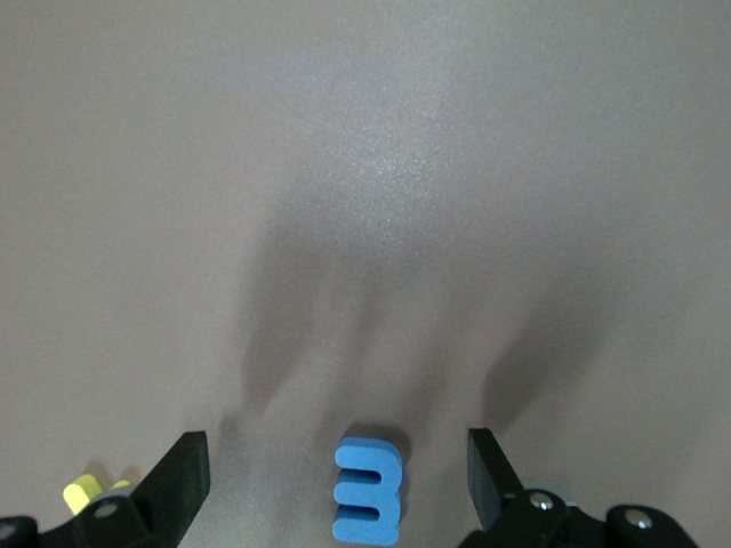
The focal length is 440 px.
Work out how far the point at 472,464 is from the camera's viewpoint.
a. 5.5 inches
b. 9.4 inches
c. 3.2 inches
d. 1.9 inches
a
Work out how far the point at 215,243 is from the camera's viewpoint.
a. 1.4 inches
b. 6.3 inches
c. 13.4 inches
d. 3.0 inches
b
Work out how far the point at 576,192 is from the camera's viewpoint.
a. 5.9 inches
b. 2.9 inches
a
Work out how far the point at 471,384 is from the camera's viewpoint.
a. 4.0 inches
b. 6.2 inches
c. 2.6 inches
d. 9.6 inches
b
